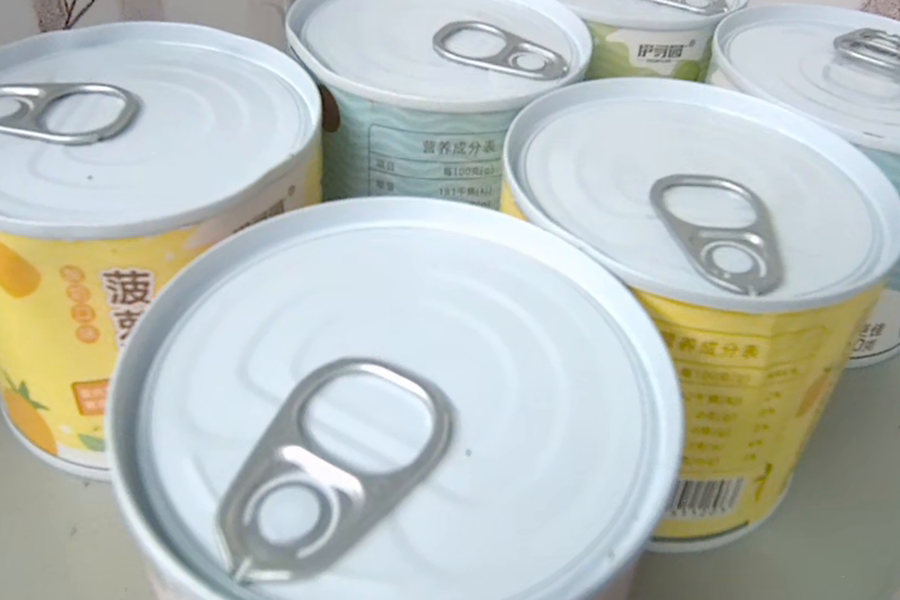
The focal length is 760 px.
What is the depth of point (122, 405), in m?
0.096
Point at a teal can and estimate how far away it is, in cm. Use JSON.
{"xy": [429, 52], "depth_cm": 18.7}
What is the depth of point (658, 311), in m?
0.124
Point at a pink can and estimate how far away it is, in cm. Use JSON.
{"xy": [399, 395], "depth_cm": 10.3}
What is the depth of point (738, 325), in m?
0.122
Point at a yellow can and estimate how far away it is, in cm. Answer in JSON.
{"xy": [730, 208], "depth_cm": 14.4}
